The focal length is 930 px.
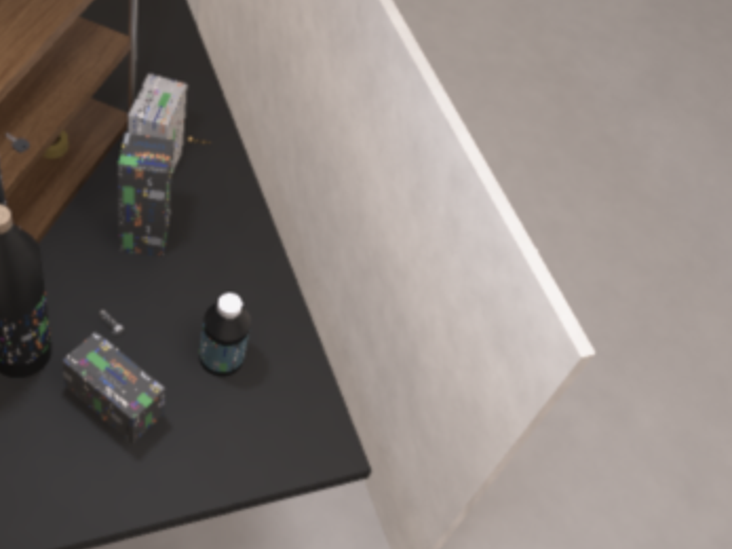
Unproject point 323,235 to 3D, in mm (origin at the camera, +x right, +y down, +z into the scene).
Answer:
(-92, -83, 1975)

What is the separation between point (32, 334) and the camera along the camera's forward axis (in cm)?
119.7

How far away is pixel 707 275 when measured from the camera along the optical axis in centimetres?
257.3

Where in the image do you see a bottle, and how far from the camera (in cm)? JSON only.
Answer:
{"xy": [224, 336], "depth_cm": 125.6}

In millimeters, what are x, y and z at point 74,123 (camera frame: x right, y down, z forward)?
(-493, -256, 1535)

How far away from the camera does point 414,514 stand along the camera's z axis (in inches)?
70.35

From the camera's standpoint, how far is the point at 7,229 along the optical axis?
3.452 ft

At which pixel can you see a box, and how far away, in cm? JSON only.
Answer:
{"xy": [114, 387], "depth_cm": 120.9}

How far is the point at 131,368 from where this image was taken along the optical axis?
1.23 metres

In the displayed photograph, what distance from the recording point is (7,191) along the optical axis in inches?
48.18

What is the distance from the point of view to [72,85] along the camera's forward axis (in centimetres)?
135.4

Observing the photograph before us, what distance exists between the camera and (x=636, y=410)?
89.54 inches
